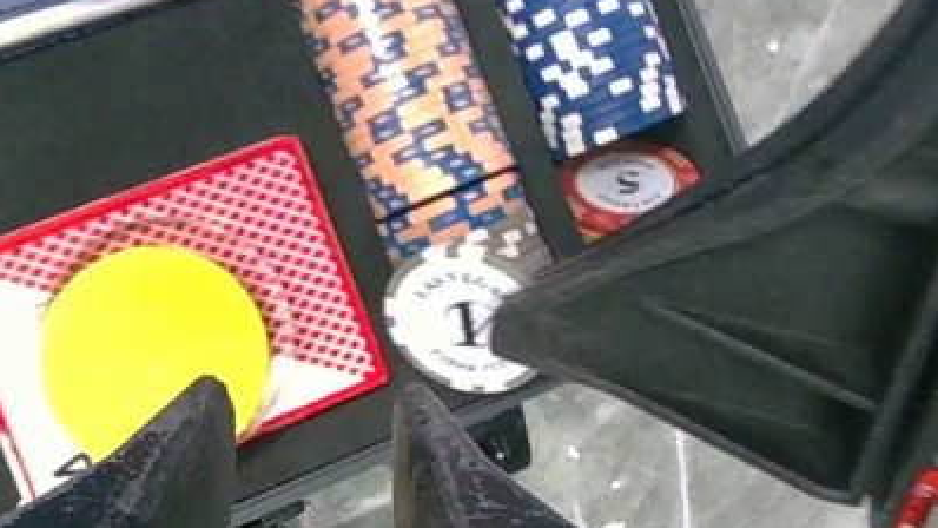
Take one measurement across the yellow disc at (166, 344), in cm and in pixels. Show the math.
Actual size ≈ 4.8 cm
Opposite edges: (43, 365), (264, 328)
Apparent size = √((264 − 43)² + (365 − 328)²) = 224 px
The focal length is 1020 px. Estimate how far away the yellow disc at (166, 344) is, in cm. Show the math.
Distance = focal length × actual size ÷ apparent size = 1020 × 4.8 ÷ 224 = 21.9 cm
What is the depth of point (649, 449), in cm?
32.7
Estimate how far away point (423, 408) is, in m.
0.128
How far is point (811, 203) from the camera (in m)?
0.174
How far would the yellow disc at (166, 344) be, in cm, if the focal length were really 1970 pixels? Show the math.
Distance = focal length × actual size ÷ apparent size = 1970 × 4.8 ÷ 224 = 42.2 cm
